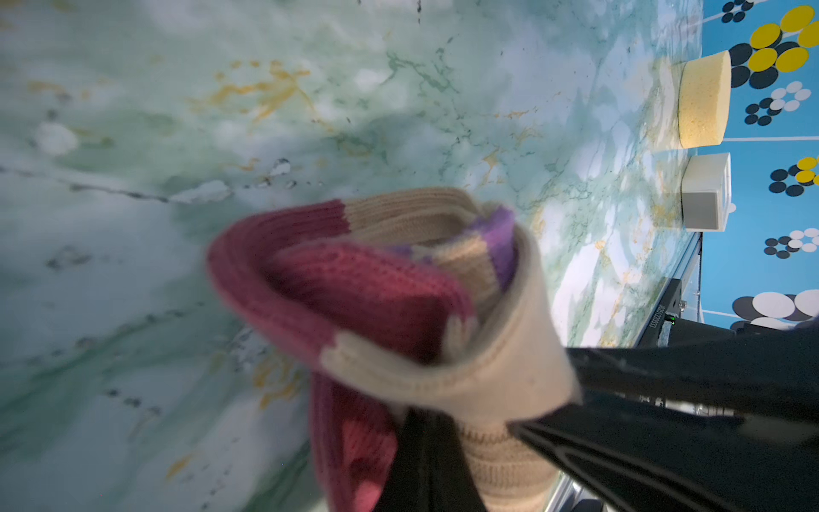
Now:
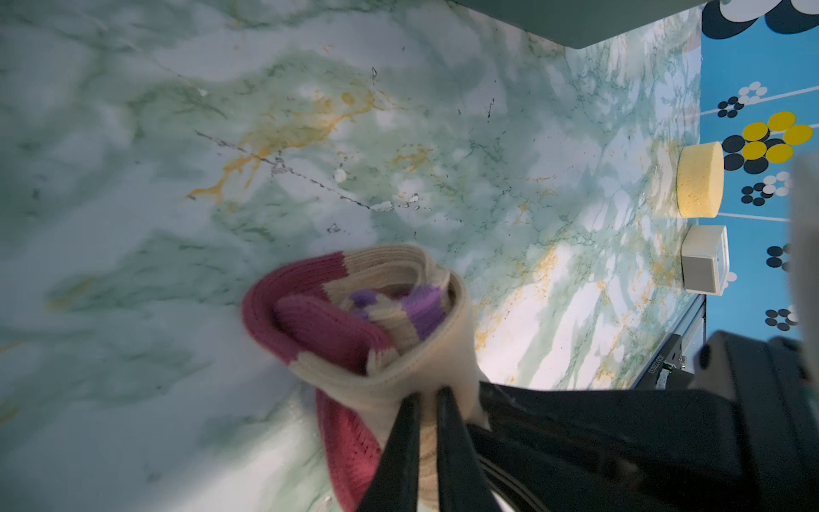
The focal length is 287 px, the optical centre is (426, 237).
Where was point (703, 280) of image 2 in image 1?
[706, 217]
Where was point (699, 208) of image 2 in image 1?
[704, 134]
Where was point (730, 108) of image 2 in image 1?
[736, 9]
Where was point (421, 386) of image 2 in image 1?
moved
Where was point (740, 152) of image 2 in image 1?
[746, 64]
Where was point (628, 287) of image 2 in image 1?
[629, 240]
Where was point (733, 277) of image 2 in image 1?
[733, 207]
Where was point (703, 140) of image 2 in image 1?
[705, 52]
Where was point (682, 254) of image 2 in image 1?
[683, 190]
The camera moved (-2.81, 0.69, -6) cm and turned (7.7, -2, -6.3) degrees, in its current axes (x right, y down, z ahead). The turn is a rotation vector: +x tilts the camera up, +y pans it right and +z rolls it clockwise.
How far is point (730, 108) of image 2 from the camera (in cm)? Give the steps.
Same point in image 1: (736, 9)
Lens distortion: small, but non-square pixels can throw off triangulation
Estimated depth ≈ 49.8 cm
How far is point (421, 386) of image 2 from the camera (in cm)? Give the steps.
Same point in image 1: it moved, so can't triangulate
Estimated depth ≈ 8.3 cm
